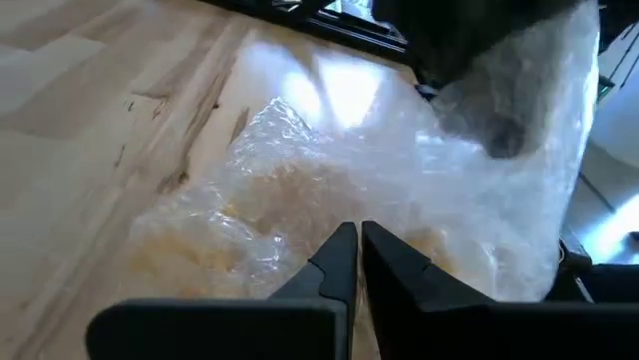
Prompt: Could you estimate how far pixel 182,126 is from the camera?
(a) 54 centimeters
(b) 28 centimeters
Response: b

Prompt: camera distance: pixel 48,60 less than pixel 194,290?
(a) No
(b) Yes
Response: a

Prompt: Which has the larger depth value, pixel 123,80 or pixel 417,253?
(a) pixel 417,253
(b) pixel 123,80
Response: b

Prompt: For this image, determine the depth of pixel 62,271.
(a) 66 centimeters
(b) 34 centimeters
(c) 17 centimeters
Response: c

